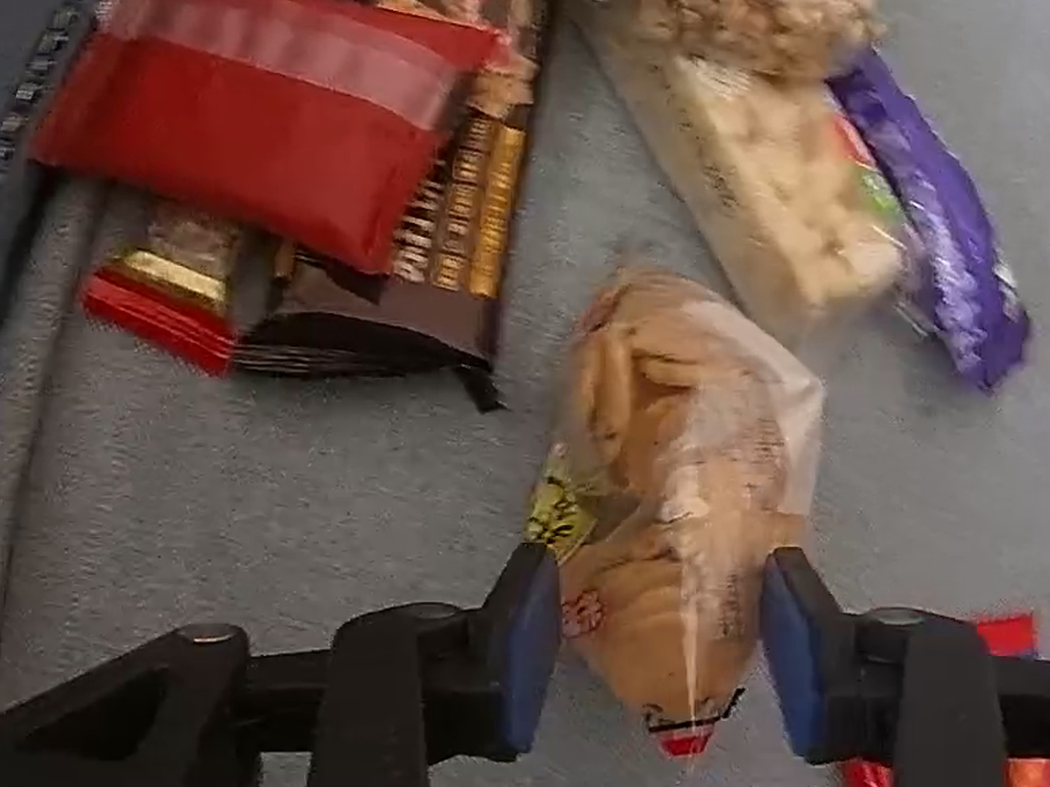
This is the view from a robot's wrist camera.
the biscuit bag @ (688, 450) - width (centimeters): 3
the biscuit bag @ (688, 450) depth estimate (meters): 0.15
